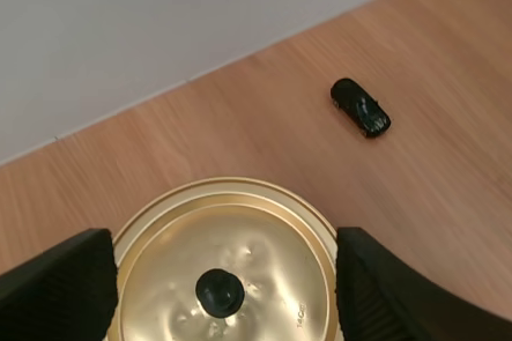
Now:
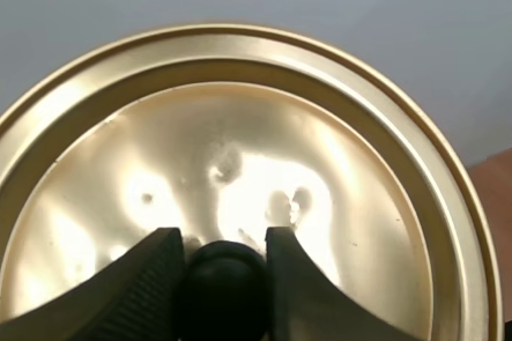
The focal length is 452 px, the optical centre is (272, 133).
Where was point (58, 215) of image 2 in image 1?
out of view
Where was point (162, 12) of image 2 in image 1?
out of view
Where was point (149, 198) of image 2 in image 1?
out of view
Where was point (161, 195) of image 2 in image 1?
out of view
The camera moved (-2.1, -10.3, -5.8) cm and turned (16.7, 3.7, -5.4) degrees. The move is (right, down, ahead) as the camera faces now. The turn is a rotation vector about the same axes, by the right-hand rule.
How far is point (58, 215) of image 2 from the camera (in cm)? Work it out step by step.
Same point in image 1: out of view, so can't triangulate
Depth ~ 14.0 cm
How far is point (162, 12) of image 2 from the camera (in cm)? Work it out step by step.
Same point in image 1: out of view, so can't triangulate
Depth ~ 29.2 cm
